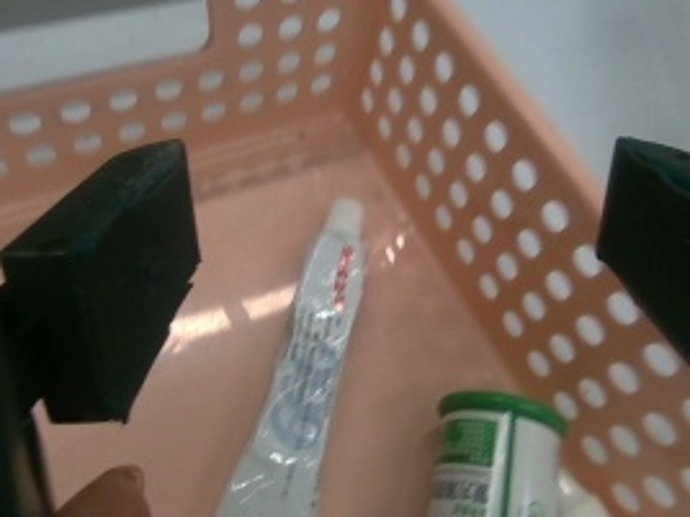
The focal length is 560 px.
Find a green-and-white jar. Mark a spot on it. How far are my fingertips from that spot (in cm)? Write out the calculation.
Where the fingertips would meet: at (396, 185), depth ≈ 10.8 cm
Green-and-white jar: at (498, 466), depth ≈ 14.7 cm
Ahead = object depth - fingertip depth = 14.7 - 10.8 = 3.9 cm
Right of the fingertips ≈ 2.9 cm
Down from the fingertips ≈ 7.3 cm
Total distance = √(ahead² + right² + down²) = √(3.9² + 2.9² + 7.3²) = 8.8 cm
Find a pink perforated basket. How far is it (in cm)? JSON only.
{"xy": [377, 111], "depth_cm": 22.3}
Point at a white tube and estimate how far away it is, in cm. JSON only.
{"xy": [274, 484], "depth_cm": 15.7}
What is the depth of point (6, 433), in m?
0.051
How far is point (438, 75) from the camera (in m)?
0.182
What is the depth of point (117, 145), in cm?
19.7
